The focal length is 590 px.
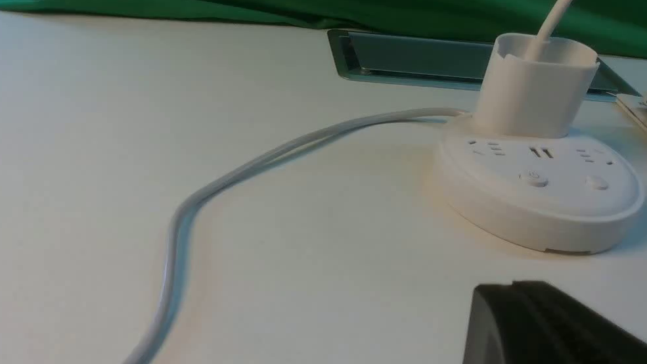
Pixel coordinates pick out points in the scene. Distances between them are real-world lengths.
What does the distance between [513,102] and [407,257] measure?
135mm

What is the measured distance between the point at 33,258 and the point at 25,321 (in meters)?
0.044

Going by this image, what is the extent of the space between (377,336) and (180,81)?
0.291 meters

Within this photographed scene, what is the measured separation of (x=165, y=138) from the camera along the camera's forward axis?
421mm

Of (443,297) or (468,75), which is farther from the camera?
(468,75)

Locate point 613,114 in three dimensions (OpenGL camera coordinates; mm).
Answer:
(260, 61, -551)

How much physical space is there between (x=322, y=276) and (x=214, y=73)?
0.829ft

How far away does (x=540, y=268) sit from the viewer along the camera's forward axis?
36.5 centimetres

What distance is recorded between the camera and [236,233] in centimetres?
35.0

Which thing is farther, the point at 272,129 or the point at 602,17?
the point at 602,17

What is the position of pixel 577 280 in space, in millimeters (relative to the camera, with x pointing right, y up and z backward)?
(150, -58, -362)

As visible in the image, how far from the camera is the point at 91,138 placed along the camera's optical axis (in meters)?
0.408

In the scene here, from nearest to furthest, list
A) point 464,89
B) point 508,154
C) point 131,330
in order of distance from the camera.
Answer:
point 131,330 < point 508,154 < point 464,89

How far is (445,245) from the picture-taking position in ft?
1.211

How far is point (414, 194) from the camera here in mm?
408

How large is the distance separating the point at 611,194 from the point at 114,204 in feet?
1.013

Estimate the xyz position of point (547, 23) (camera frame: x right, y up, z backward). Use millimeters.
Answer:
(140, 99, -381)

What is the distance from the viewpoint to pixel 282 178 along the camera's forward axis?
1.317 feet

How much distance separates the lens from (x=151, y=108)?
451mm

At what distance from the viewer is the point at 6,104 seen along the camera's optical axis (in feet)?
1.399

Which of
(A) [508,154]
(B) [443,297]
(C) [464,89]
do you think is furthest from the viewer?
(C) [464,89]

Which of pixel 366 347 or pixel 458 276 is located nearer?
pixel 366 347

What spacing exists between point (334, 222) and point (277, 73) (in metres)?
0.205
